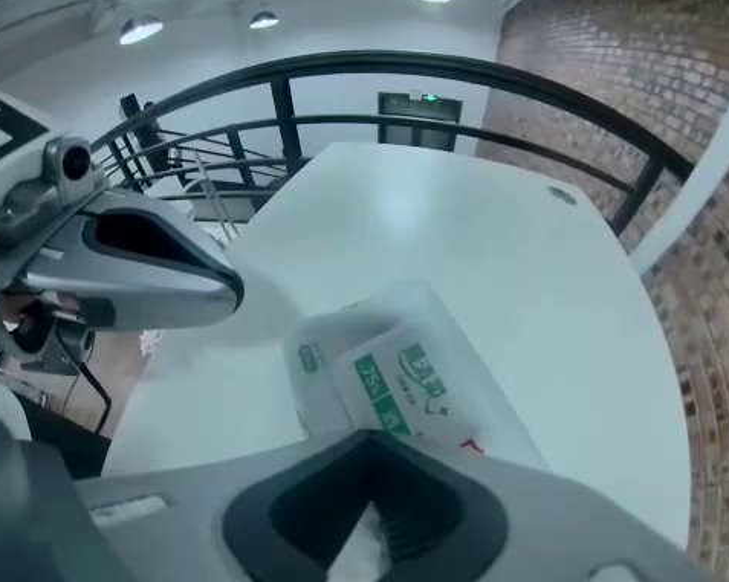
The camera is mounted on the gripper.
- Can you measure the soft white-and-green wet wipes pack near (393, 373) to point (454, 107)? Use metres.
- 5.95 metres
- Can you measure point (486, 150) to point (237, 242)? Use metres.
- 4.88 metres
- Can you measure point (550, 294) to point (245, 129)? Use metres.
- 1.14 metres
- Can you measure point (248, 185) to point (557, 202)? Use metres.
- 3.93 metres
- farther from camera: point (557, 202) than point (248, 185)? Return a boolean.
- false
